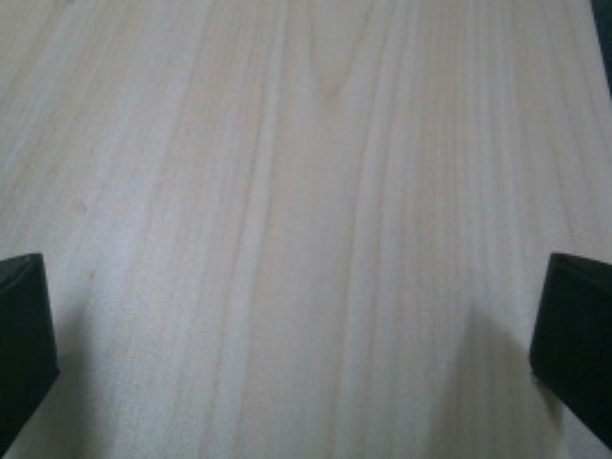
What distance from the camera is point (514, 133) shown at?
0.134m

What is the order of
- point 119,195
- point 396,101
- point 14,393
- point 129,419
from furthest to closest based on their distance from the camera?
point 396,101 > point 119,195 > point 129,419 > point 14,393

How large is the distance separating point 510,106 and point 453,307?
0.061 meters

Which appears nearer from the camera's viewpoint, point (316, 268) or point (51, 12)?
point (316, 268)

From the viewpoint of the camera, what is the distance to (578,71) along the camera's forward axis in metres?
0.147

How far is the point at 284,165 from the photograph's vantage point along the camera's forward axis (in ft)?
0.397

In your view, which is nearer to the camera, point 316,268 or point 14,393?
point 14,393

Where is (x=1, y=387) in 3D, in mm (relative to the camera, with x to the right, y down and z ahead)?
(-43, 22, 65)

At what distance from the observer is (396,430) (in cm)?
9.6

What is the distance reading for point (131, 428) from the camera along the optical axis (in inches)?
3.51

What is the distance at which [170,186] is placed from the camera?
0.115 m

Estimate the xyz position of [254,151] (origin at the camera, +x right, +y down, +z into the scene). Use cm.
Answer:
(-1.3, -1.9, 12.2)

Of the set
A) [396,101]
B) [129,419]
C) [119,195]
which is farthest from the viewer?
[396,101]

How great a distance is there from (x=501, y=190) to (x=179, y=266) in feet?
0.256

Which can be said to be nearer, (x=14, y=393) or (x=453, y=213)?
(x=14, y=393)

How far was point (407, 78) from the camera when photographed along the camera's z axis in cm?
13.9

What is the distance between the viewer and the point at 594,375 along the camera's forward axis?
7.1 cm

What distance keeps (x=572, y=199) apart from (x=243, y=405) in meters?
0.091

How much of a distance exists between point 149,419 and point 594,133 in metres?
0.128

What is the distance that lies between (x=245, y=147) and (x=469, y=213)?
0.055 m

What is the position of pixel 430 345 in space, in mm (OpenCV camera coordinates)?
(25, 24, 105)

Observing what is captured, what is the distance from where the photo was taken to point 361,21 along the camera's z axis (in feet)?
0.484

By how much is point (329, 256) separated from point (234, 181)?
1.14 inches
